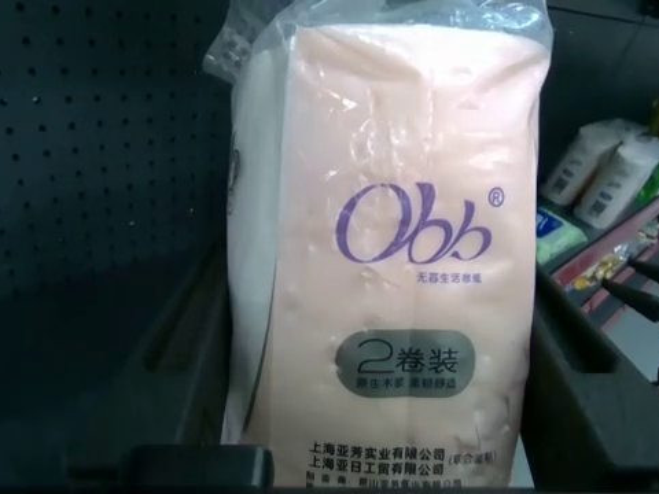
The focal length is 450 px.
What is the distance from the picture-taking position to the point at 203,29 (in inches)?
18.36

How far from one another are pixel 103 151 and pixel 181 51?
133 millimetres

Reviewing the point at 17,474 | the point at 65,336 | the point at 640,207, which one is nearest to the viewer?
the point at 17,474

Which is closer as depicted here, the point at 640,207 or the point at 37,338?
the point at 37,338

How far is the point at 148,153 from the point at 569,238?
2.214 feet

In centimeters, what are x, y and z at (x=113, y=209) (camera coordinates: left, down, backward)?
(24.4, -4.3, -50.3)

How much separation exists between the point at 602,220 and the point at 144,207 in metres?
0.843

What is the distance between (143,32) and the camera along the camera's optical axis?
0.437 metres

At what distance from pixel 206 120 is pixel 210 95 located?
0.095 ft

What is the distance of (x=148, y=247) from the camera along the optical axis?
1.812 feet

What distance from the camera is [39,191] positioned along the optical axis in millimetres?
446

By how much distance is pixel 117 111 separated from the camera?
0.458 meters

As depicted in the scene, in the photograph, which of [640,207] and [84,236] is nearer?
[84,236]

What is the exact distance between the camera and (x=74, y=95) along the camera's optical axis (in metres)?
0.427

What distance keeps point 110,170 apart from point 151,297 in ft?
0.480

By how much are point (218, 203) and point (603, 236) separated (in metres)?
0.749

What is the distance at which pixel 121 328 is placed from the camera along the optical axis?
46.5 centimetres

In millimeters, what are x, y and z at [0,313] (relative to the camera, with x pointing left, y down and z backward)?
(332, 67, -445)

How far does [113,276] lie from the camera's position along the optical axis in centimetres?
52.0

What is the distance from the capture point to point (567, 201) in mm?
930

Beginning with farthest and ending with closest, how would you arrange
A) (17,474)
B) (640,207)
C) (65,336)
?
(640,207) → (65,336) → (17,474)

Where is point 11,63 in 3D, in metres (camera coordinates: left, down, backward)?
(0.276, -0.159, -0.385)

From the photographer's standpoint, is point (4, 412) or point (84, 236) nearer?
point (4, 412)
